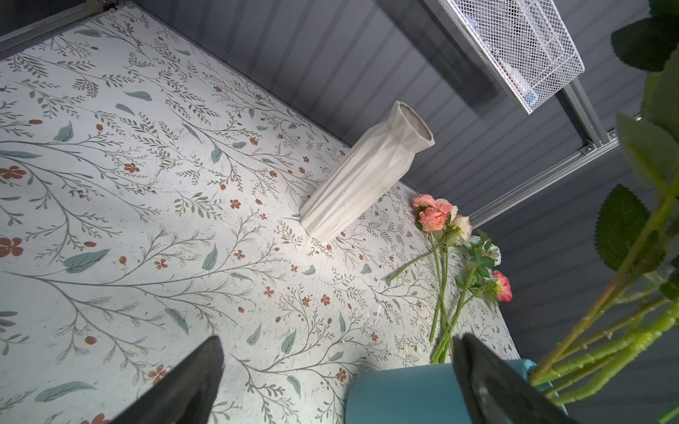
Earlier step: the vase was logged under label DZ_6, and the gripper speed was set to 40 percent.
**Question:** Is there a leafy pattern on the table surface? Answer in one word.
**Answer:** Yes

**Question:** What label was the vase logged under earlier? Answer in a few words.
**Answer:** Label DZ_6

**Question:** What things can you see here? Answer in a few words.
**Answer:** White vase, flowers, teal container, white mesh basket, patterned table

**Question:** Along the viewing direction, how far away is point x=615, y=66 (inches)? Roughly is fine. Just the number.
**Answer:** 23

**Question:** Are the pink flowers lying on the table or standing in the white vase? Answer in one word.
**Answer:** Table

